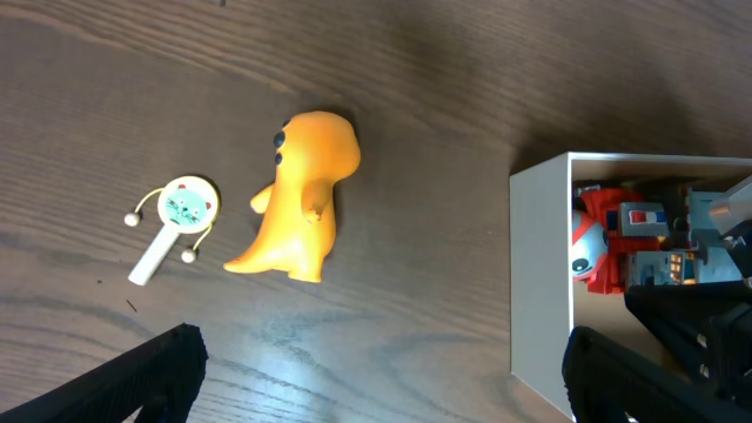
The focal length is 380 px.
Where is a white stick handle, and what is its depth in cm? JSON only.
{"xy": [166, 239], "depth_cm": 32.7}
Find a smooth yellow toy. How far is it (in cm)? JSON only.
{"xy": [317, 158], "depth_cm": 29.4}
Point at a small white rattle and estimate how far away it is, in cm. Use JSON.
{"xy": [189, 197], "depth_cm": 33.3}
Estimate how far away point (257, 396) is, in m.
0.333
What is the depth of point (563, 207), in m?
0.267
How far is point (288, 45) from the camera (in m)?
0.360
